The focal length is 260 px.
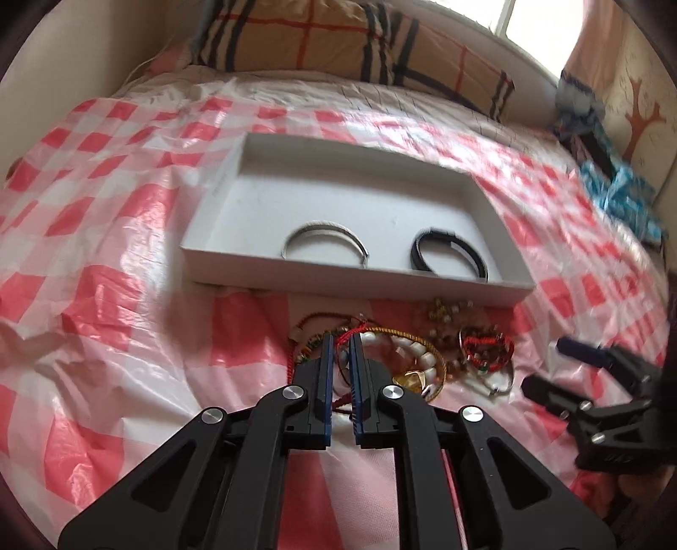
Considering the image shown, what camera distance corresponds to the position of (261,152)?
262mm

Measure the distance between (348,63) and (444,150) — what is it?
480 mm

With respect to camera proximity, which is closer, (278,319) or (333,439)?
(333,439)

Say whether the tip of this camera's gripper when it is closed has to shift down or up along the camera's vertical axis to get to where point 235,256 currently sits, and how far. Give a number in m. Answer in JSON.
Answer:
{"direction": "up", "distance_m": 0.046}

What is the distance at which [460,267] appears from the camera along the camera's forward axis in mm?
231

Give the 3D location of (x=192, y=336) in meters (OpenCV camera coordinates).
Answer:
(-0.091, 0.038, 0.143)

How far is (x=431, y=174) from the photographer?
11.66 inches

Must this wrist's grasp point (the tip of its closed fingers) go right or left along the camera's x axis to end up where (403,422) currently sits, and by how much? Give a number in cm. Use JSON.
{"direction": "right", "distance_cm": 1.9}

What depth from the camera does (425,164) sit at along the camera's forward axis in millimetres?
289

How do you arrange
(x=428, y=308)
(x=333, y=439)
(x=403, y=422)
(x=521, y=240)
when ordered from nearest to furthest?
(x=403, y=422) → (x=333, y=439) → (x=428, y=308) → (x=521, y=240)

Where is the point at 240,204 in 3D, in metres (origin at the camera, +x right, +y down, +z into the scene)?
(-0.089, -0.065, 0.222)

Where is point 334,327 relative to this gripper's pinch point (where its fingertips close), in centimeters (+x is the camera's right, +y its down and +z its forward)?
(-0.1, -0.1, 3.8)

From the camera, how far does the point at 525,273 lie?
206mm

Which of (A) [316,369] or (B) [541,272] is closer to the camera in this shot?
(A) [316,369]

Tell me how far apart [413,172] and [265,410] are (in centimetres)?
30.4

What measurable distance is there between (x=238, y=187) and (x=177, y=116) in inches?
12.72

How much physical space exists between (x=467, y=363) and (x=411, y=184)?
0.23m

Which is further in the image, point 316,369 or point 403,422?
point 316,369

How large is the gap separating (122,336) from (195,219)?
0.299ft

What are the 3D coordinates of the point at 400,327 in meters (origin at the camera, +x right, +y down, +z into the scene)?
(0.044, 0.037, 0.177)

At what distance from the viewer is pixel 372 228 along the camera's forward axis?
23.6 cm

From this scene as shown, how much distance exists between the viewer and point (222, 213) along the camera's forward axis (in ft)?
0.69

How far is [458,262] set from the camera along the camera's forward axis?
0.772 ft

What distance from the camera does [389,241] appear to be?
0.23 m

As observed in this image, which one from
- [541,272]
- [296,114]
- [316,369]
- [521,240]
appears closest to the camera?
[316,369]

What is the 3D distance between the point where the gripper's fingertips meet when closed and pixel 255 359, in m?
0.05

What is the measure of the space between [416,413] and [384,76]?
36.48 inches
